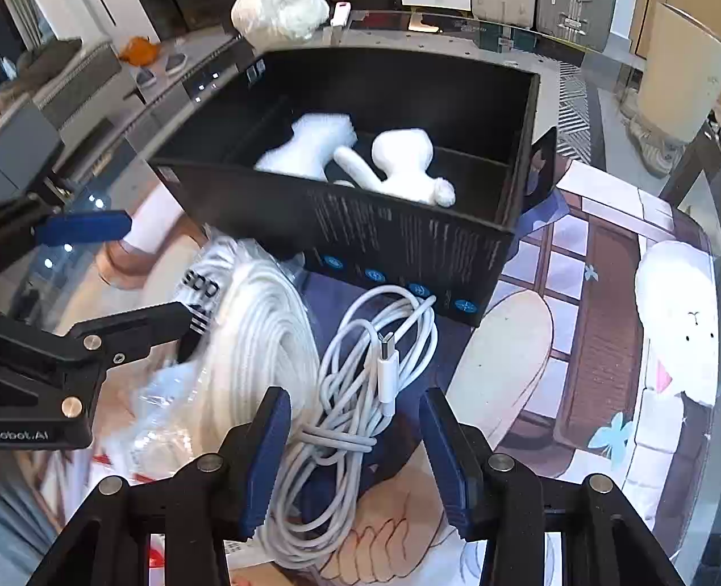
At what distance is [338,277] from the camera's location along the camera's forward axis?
17.9 centimetres

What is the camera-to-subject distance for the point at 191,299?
0.527 ft

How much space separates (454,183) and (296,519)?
0.202 m

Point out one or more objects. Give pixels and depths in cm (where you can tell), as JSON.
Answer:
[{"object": "white plush toy", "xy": [403, 158], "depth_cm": 19.0}, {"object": "black box", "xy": [394, 236], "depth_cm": 12.5}, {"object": "bundled white USB cable", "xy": [367, 372]}, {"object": "white cord coil", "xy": [258, 349]}, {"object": "printed anime mat", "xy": [594, 316], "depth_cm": 15.3}]

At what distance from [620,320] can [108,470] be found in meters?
0.283

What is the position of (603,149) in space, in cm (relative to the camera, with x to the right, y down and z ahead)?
(73.0, -44.1, 79.6)

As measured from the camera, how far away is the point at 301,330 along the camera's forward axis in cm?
14.2

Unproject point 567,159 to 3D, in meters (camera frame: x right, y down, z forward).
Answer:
(0.148, -0.097, 0.205)

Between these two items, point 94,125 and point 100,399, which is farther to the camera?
point 94,125

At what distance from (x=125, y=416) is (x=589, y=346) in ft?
0.854

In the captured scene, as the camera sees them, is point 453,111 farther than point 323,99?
No

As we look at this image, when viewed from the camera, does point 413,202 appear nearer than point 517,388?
Yes

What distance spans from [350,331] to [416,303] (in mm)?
32

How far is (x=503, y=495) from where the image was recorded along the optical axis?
0.210 ft

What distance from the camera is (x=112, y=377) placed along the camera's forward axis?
0.583 feet

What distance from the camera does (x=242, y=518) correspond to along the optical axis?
6.0 cm

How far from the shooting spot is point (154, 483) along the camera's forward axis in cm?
6.8

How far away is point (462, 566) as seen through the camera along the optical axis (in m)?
0.111
